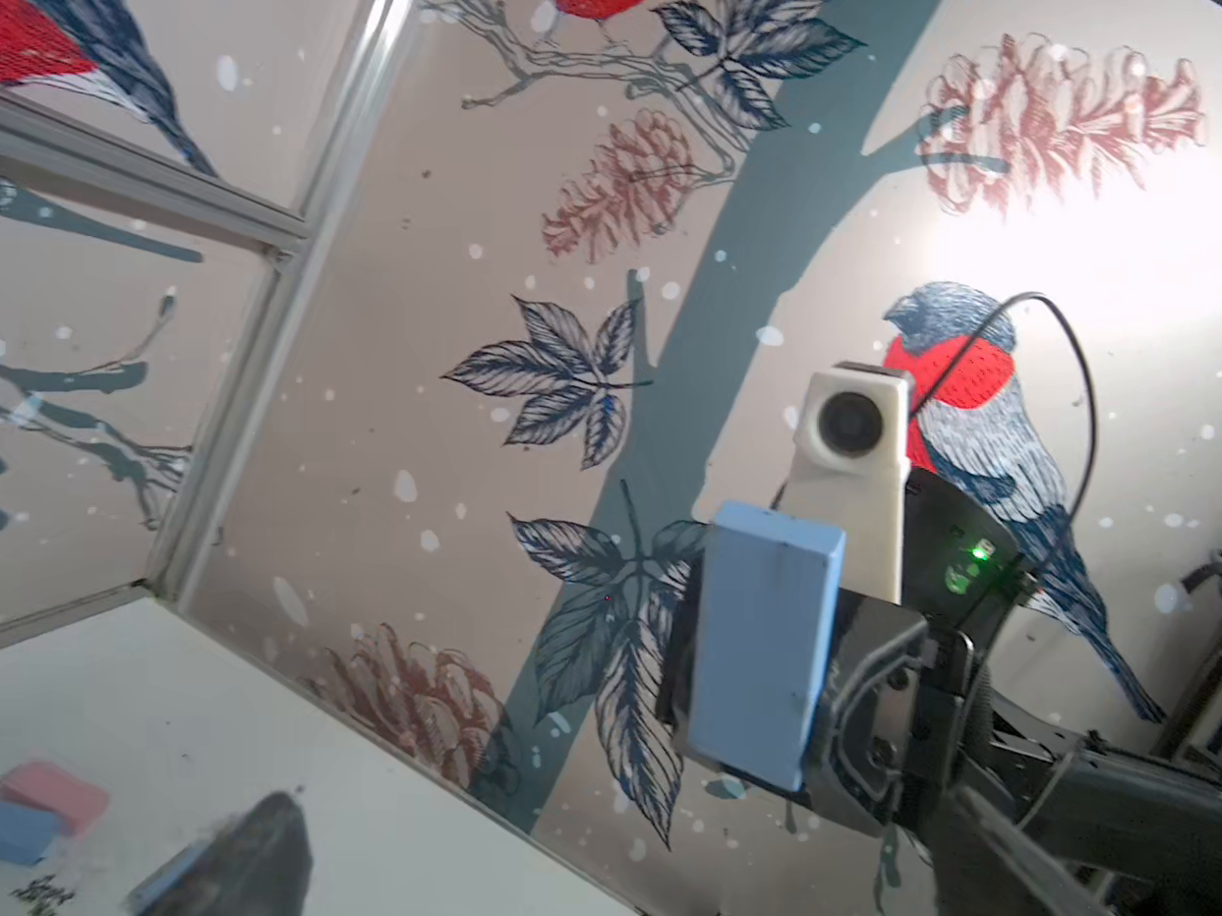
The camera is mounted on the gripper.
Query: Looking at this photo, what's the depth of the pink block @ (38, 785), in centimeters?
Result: Estimated at 47.4 cm.
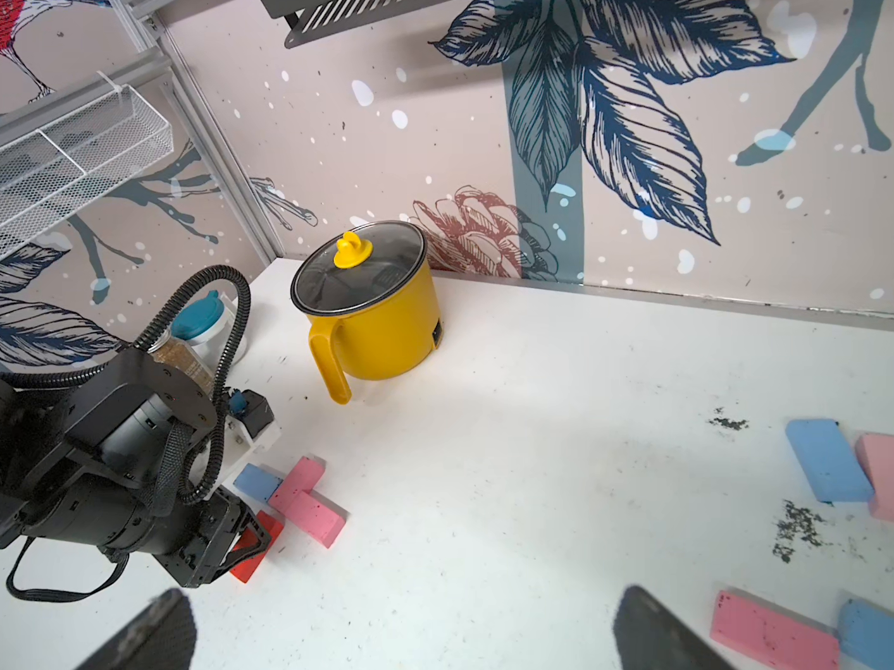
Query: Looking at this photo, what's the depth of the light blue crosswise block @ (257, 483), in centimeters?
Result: Estimated at 48.3 cm.
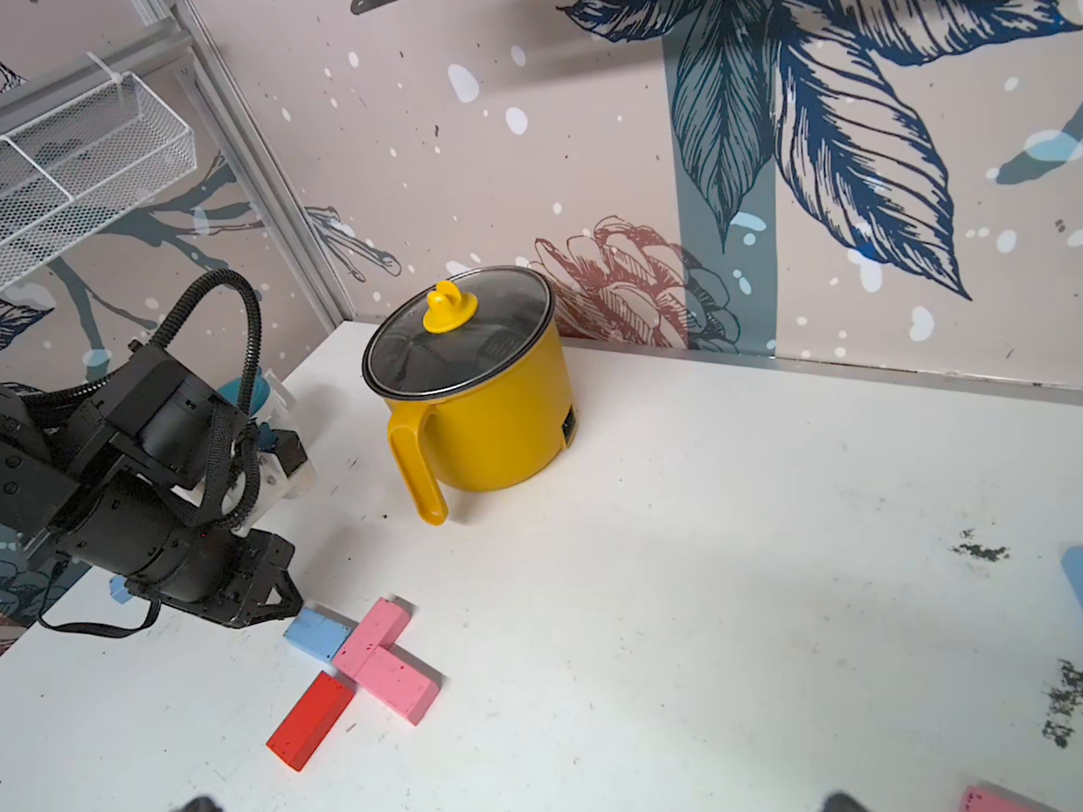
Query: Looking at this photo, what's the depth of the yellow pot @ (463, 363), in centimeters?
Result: Estimated at 45.3 cm.
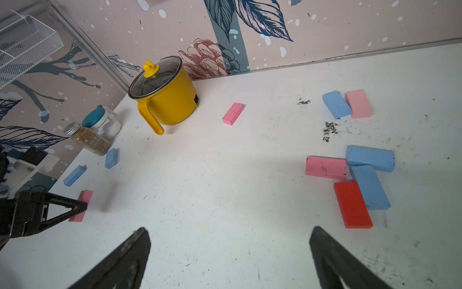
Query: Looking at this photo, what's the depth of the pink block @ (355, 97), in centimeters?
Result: Estimated at 32.8 cm.
